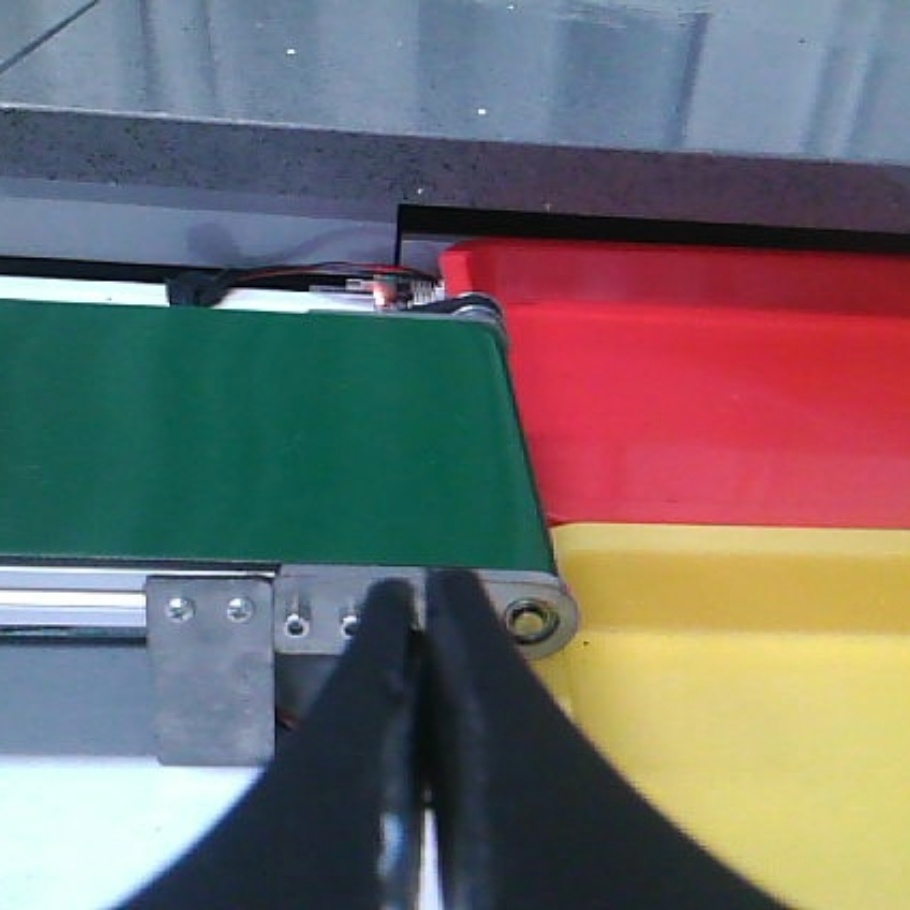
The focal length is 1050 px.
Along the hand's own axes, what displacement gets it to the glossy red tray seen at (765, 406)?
17.0 cm right; 12.7 cm down; 37.7 cm forward.

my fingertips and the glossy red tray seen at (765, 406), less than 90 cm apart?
Yes.

